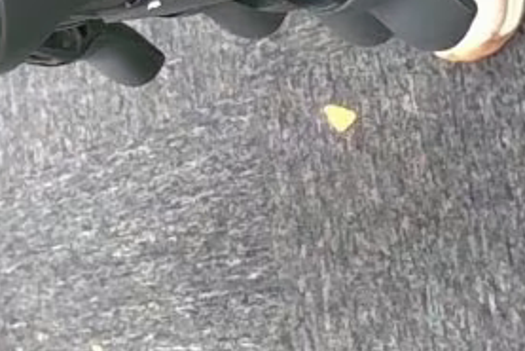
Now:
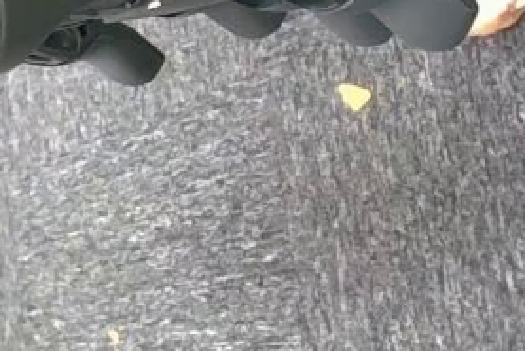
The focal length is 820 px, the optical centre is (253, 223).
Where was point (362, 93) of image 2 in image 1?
[348, 114]
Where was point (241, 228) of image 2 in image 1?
[226, 245]
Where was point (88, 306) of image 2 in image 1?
[71, 320]
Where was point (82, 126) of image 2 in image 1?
[66, 139]
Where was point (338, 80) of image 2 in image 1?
[323, 101]
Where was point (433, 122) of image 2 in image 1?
[417, 145]
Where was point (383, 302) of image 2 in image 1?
[367, 322]
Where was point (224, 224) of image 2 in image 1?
[209, 241]
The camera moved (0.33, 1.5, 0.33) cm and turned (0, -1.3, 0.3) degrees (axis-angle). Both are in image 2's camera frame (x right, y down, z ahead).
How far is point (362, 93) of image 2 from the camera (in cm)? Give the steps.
In image 1: (348, 114)
Lens distortion: small
Without the rotation = (348, 114) rotated by (0, 1.3, -0.3) degrees = (366, 113)
Shift in y = 113 - 93 = 20 px
Pixels from centre = 113 - 223 = -110 px
Depth = (focal length × move down - pixels from centre × move ahead) / shift = (820 × 1.5 - (-110) × 0.33) / 20 = (1230 - (-36.3)) / 20 = 1266.3 / 20 = 63.3 cm
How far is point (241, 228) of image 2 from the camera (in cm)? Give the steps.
In image 1: (226, 245)
Lens distortion: small
Without the rotation = (226, 245) rotated by (0, 1.3, -0.3) degrees = (245, 245)
Shift in y = 245 - 228 = 17 px
Pixels from centre = 245 - 223 = 22 px
Depth = (focal length × move down - pixels from centre × move ahead) / shift = (820 × 1.5 - 22 × 0.33) / 17 = (1230 - 7.26) / 17 = 1222.74 / 17 = 71.9 cm
